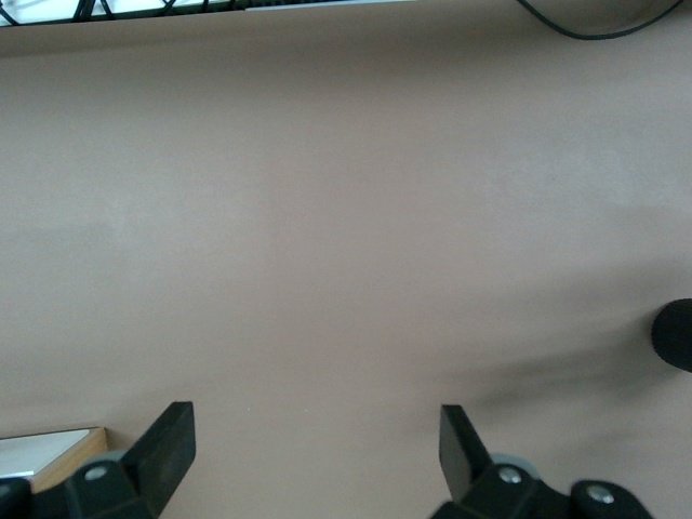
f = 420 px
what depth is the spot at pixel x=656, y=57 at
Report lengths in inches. Estimated at 21.4 in.
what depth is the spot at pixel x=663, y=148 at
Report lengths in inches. Estimated at 21.7 in.
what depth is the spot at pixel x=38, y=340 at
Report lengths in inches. Estimated at 21.5 in.
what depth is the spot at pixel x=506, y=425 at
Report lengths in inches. Estimated at 22.2 in.
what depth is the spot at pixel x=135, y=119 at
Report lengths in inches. Estimated at 21.0 in.
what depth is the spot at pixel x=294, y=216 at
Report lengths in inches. Estimated at 21.4 in.
